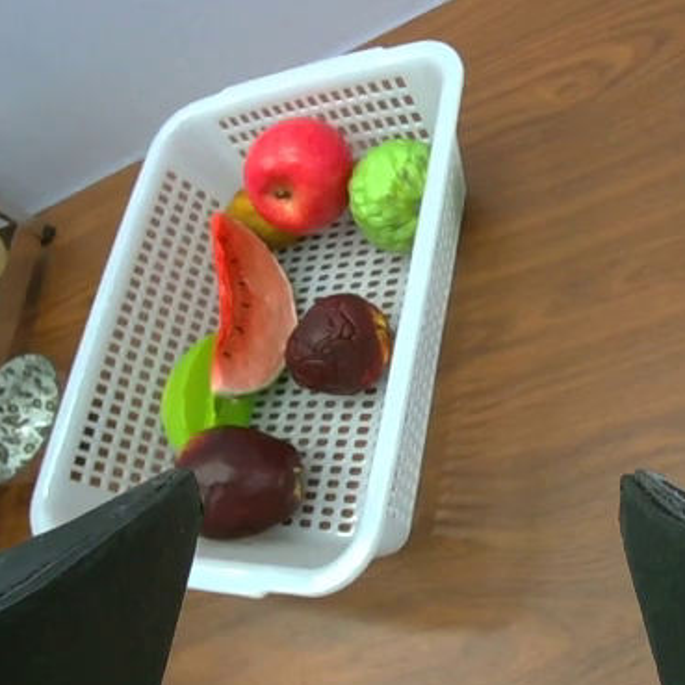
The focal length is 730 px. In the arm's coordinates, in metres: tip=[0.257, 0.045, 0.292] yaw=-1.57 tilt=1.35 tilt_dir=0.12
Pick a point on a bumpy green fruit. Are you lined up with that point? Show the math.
Bumpy green fruit: pixel (387, 184)
Where the gripper would land if it went straight down: (662, 641)
Gap right in the picture ≈ -0.118 m
Gap up in the picture ≈ 0.281 m
Picture right, in the arm's axes = (cos(yaw), sin(yaw)) = (cos(-1.57), sin(-1.57)) = (0.001, -1.000)
Picture up, in the arm's axes = (-sin(yaw), cos(yaw)) = (1.000, 0.001)
Move = gap right × picture right + gap up × picture up = -0.118 × (0.001, -1.000) + 0.281 × (1.000, 0.001) = (0.281, 0.118) m
Target = tip + move = (0.257, 0.045) + (0.281, 0.118) = (0.538, 0.163) m
Distance to move = √(0.281² + 0.118²) = 0.305 m
Lined up (within 0.02 m)? 0.305 ≥ 0.02, so no
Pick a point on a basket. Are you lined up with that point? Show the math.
Basket: pixel (156, 305)
Where the gripper would land if it went straight down: (662, 641)
Gap right in the picture ≈ -0.314 m
Gap up in the picture ≈ 0.246 m
Picture right, in the arm's axes = (cos(yaw), sin(yaw)) = (cos(-1.57), sin(-1.57)) = (0.001, -1.000)
Picture up, in the arm's axes = (-sin(yaw), cos(yaw)) = (1.000, 0.001)
Move = gap right × picture right + gap up × picture up = -0.314 × (0.001, -1.000) + 0.246 × (1.000, 0.001) = (0.246, 0.314) m
Target = tip + move = (0.257, 0.045) + (0.246, 0.314) = (0.503, 0.359) m
Distance to move = √(0.246² + 0.314²) = 0.399 m
Lined up (within 0.02 m)? 0.399 ≥ 0.02, so no
